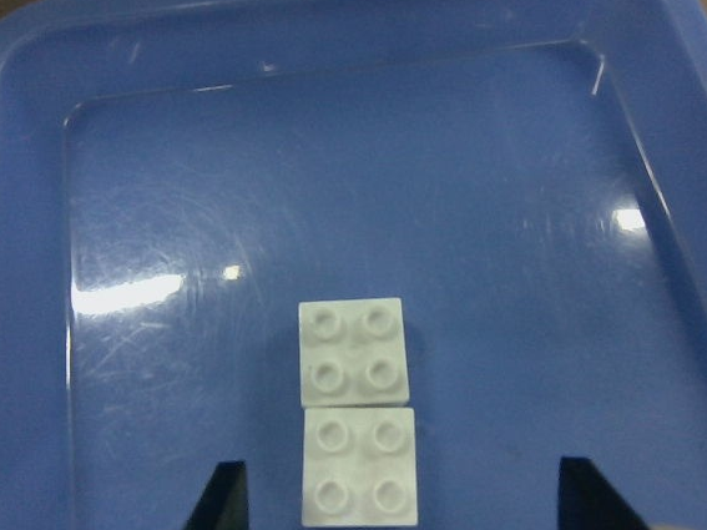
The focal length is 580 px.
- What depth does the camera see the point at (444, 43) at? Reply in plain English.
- About 23.4 cm from the camera.
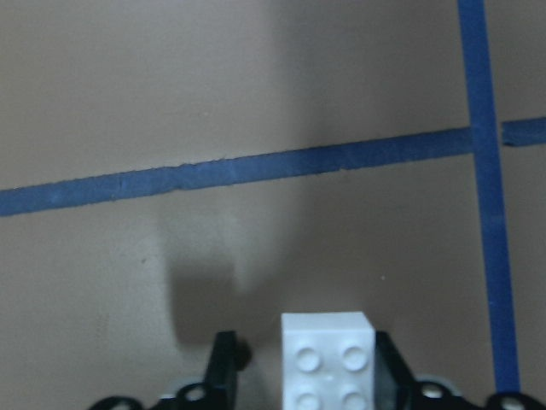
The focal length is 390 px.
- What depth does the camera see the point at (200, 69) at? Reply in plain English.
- About 15.6 cm from the camera.
